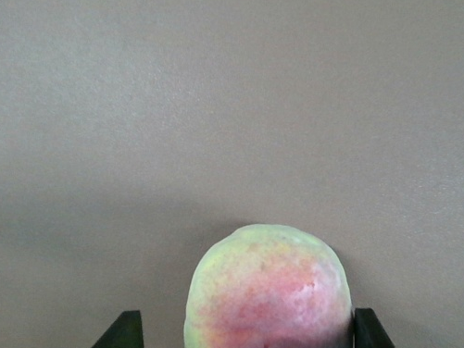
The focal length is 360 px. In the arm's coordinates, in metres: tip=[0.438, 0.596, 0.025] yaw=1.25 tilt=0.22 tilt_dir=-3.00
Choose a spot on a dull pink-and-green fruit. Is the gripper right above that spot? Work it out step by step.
Dull pink-and-green fruit: at (268, 329)
Spot straight below the gripper: (248, 316)
Error right in the image ~ 0.013 m
Error up in the image ~ 0.003 m
Image right, in the arm's axes = (cos(yaw), sin(yaw)) = (cos(1.25), sin(1.25)) = (0.315, 0.949)
Image up, in the arm's axes = (-sin(yaw), cos(yaw)) = (-0.949, 0.315)
Move = error right * image right + error up * image up = 0.013 * (0.315, 0.949) + 0.003 * (-0.949, 0.315) = (0.001, 0.013) m
Goal = tip + move = (0.438, 0.596) + (0.001, 0.013) = (0.439, 0.609) m
Distance to move = sqrt(0.001**2 + 0.013**2) = 0.013 m
Lined up (within 0.02 m)? 0.013 < 0.02, so yes
